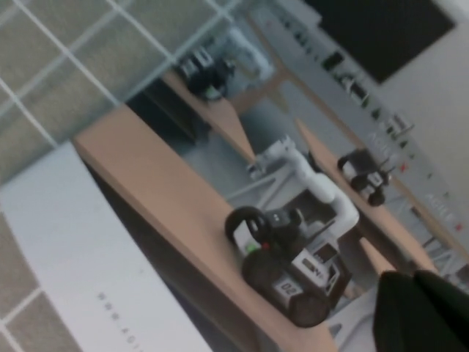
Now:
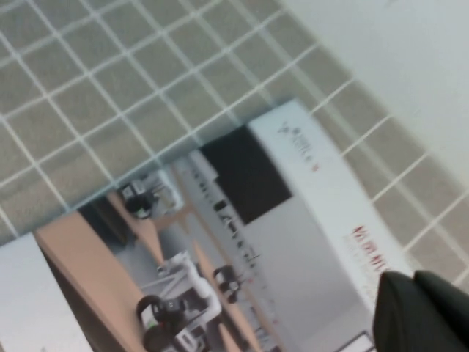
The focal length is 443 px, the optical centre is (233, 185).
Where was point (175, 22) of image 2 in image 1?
out of view
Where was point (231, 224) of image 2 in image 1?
[355, 86]
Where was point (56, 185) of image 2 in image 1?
[97, 75]
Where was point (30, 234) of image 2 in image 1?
[68, 143]
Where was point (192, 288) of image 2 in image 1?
[306, 190]
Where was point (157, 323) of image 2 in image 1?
[259, 246]
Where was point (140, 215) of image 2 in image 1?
[210, 95]
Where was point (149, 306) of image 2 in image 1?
[244, 223]
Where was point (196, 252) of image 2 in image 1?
[303, 137]
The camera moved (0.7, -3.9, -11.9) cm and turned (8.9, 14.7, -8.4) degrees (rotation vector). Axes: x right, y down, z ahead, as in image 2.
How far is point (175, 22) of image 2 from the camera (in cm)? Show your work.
In image 1: out of view, so can't triangulate
Depth ≈ 42.7 cm
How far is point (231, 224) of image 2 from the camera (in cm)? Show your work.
In image 1: (355, 86)
Lens distortion: small
Corrected for the turn = (355, 86) rotated by (-8.9, -14.7, 8.4) degrees = (245, 168)
Parallax in y = 168 − 224 = -56 px
Pixels from centre = 168 − 185 = -17 px
Depth = (focal length × move down − pixels from centre × move ahead) / parallax = (443 × (-3.9) − (-17) × (-11.9)) / (-56) = (-1727.7 − 202.3) / (-56) = -1930 / (-56) = 34.5 cm
